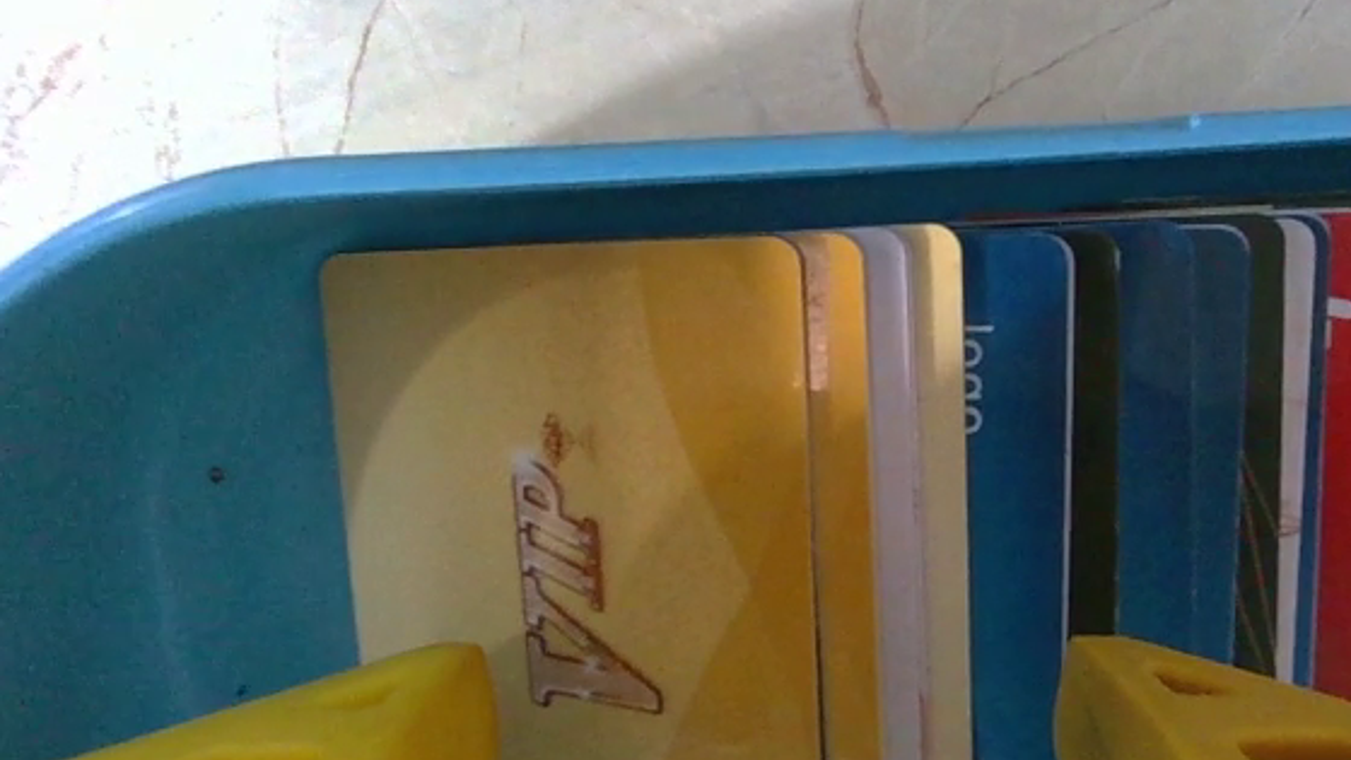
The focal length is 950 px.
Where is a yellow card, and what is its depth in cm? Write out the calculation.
Location: (575, 421)
Opposite edges: (355, 594), (811, 575)
Size in the image = √((811 - 355)² + (594 - 575)²) = 456 px
Actual size ≈ 5.2 cm
Depth = focal length × actual size / size in the image = 950 × 5.2 / 456 = 10.8 cm
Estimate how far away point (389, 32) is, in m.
0.108
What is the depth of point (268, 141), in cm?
10.8
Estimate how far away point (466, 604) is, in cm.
10.6
